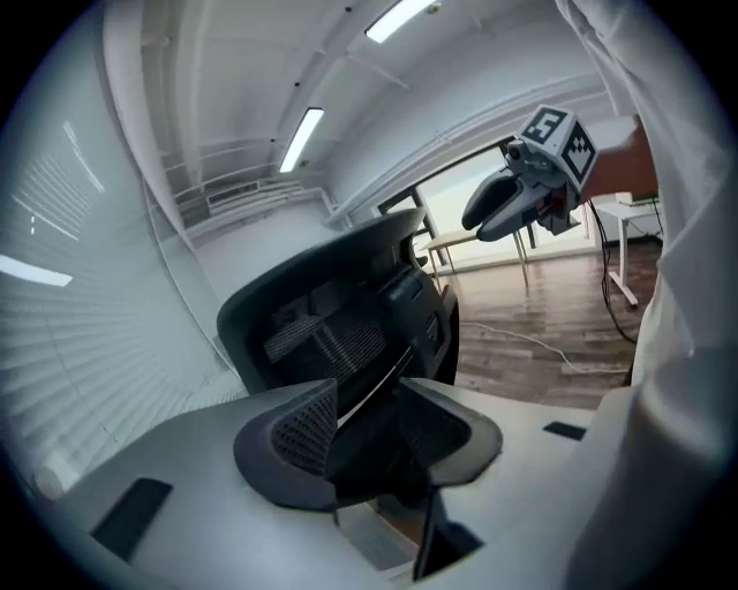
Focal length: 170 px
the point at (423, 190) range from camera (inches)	112
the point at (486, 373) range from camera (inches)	42
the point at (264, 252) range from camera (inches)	118
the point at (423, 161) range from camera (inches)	95
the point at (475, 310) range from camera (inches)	70
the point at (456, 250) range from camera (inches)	119
